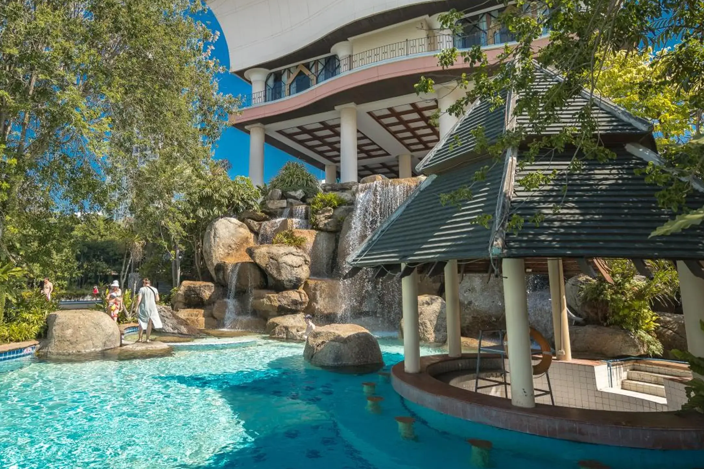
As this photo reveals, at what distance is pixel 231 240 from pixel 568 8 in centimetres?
1804

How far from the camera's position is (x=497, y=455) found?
631 cm

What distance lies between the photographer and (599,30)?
4.99 m

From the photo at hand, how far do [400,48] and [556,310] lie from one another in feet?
75.5

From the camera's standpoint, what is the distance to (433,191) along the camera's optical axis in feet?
30.5

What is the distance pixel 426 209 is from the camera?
8876 mm

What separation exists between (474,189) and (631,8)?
3197 mm

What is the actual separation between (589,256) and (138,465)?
6003mm

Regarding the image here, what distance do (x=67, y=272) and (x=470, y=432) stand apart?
20908 mm

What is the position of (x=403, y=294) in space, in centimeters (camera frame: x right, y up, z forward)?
(89, -107, 893)

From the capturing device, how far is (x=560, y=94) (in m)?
5.35

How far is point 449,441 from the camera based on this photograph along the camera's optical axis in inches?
267

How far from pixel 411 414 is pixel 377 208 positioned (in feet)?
45.1

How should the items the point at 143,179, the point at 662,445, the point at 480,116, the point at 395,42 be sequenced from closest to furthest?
the point at 662,445 → the point at 480,116 → the point at 143,179 → the point at 395,42

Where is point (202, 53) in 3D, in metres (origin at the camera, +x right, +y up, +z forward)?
(-5.31, 6.42, 16.08)

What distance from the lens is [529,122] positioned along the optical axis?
7.34 m

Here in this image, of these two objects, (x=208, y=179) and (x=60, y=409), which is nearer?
(x=60, y=409)

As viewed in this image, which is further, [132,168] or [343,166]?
[343,166]

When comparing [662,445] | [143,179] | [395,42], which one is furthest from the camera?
[395,42]

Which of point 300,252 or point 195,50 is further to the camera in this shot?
point 300,252

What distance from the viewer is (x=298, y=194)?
84.2 feet

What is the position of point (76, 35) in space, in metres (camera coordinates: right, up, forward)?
(-7.20, 5.19, 11.46)

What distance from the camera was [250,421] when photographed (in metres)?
7.52
